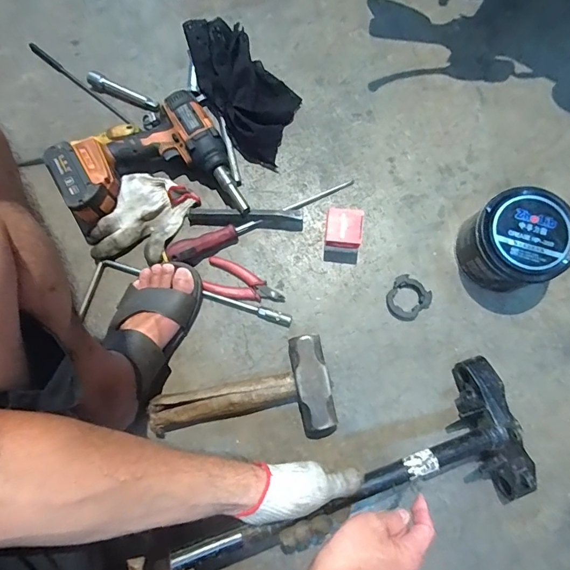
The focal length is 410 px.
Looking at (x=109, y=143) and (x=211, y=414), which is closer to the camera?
(x=211, y=414)

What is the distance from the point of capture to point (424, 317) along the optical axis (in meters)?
0.601

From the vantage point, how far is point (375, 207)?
64.3cm

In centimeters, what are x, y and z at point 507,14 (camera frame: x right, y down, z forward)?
(38.4, -46.7, 71.0)

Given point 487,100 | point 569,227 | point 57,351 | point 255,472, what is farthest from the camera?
point 487,100

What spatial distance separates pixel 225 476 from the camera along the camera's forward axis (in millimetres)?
378

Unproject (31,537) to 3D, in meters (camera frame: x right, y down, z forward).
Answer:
(-0.176, 0.175, 0.285)

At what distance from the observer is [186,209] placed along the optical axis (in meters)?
0.644

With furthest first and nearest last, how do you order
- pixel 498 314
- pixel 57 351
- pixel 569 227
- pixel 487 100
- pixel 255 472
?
pixel 487 100
pixel 498 314
pixel 569 227
pixel 255 472
pixel 57 351

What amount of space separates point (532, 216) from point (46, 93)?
78.2 cm

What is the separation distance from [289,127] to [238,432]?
0.479m

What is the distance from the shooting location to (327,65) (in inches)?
26.88

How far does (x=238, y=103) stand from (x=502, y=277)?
456mm

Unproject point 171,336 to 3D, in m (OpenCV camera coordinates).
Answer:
(-0.156, 0.071, 0.566)

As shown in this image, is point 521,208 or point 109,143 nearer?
point 521,208

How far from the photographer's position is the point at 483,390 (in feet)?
1.744

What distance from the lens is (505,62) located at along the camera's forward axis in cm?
68.7

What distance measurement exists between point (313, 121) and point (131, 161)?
0.297 m

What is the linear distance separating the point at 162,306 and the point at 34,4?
0.600m

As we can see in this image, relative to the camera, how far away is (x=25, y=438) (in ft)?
0.907

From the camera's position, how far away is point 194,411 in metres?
0.560

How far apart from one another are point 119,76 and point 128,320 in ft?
1.416

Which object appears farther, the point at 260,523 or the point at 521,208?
the point at 521,208
